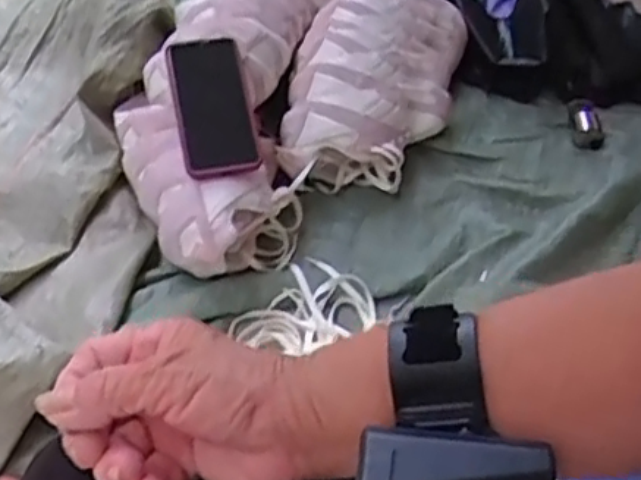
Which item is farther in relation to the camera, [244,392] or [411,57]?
[411,57]

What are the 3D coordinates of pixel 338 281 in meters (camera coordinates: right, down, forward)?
(0.020, 0.046, 0.927)

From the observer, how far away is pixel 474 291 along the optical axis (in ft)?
3.064

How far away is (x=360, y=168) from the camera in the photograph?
3.314 feet

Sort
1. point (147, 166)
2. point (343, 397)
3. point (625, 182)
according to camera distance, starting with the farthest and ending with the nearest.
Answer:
point (625, 182)
point (147, 166)
point (343, 397)

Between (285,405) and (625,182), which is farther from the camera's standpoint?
(625,182)

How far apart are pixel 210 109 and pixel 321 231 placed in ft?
0.666

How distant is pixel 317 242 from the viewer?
3.235 feet

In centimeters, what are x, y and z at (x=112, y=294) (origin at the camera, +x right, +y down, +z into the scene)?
(-21.8, 5.7, 87.5)

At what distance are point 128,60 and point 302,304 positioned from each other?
1.210ft

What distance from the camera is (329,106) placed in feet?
3.196

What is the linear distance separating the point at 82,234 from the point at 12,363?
0.220 m

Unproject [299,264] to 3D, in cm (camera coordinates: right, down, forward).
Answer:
(-2.3, 2.8, 95.0)

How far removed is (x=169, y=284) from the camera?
89.7 cm

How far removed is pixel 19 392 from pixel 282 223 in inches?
13.54

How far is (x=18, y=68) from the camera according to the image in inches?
40.79

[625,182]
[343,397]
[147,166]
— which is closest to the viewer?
[343,397]

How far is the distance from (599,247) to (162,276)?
0.514 m

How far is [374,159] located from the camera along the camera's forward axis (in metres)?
0.983

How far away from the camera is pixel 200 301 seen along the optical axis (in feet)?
2.972

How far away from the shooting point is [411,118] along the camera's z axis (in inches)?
39.76

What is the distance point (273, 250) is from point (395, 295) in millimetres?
154

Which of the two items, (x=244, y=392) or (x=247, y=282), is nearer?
(x=244, y=392)
